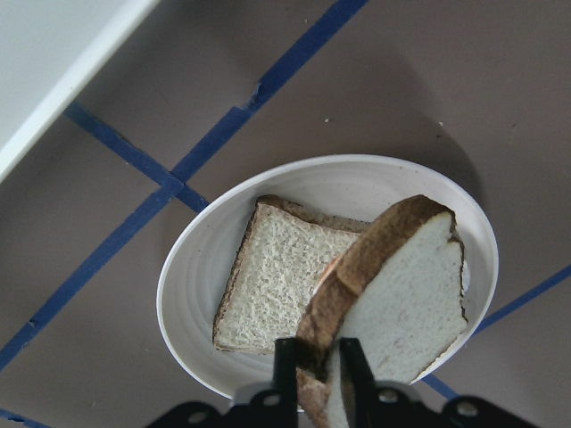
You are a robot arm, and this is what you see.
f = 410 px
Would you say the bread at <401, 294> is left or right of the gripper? Right
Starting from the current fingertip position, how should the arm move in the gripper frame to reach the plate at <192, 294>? Left: 0.067 m, up: 0.001 m and forward: 0.082 m
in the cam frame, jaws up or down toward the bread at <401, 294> Up
